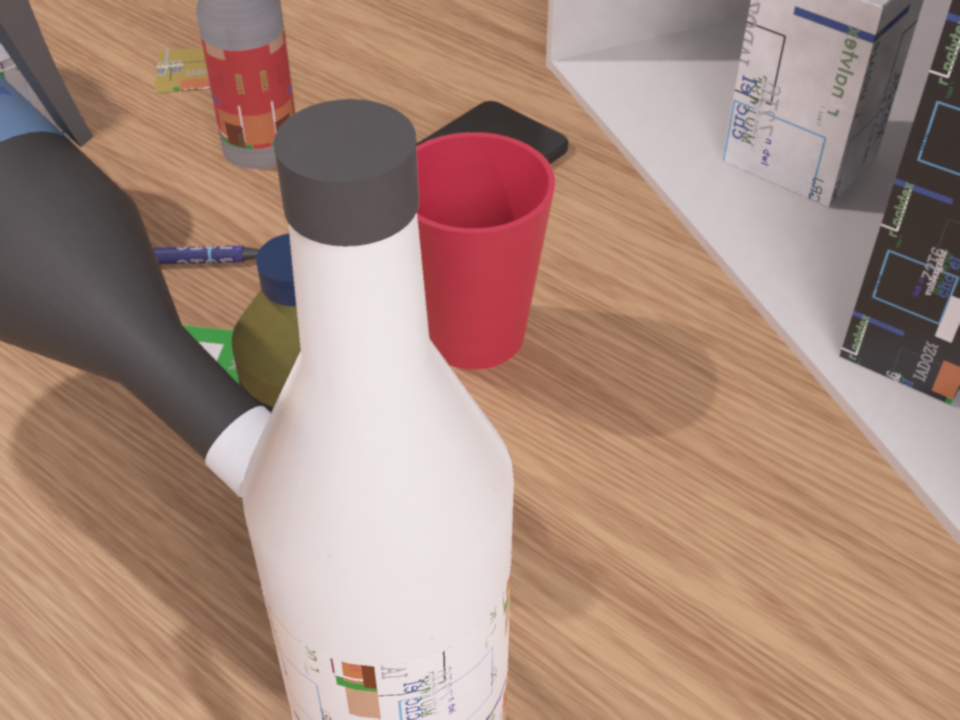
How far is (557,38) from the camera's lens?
80.2 centimetres

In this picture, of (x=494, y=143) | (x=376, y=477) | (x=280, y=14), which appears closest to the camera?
(x=376, y=477)

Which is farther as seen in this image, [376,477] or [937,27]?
[937,27]

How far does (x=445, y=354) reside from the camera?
61.2 cm

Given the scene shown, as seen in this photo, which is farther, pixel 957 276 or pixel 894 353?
pixel 894 353

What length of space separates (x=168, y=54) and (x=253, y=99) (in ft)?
0.544

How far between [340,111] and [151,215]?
483 mm

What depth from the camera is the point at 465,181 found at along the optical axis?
60.3 centimetres

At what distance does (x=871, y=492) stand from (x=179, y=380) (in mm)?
330

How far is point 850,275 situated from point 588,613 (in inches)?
10.56

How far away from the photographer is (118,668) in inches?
19.44

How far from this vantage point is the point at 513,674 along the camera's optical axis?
49.2 centimetres

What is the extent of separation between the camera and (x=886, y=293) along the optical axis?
1.870 ft

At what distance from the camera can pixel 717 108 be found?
2.535ft

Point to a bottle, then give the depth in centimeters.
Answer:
[375,453], 28.7 centimeters

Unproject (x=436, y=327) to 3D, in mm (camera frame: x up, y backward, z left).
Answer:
(17, -598, 22)

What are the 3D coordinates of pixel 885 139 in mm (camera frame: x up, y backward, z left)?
(141, -748, -260)

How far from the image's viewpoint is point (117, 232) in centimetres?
43.6
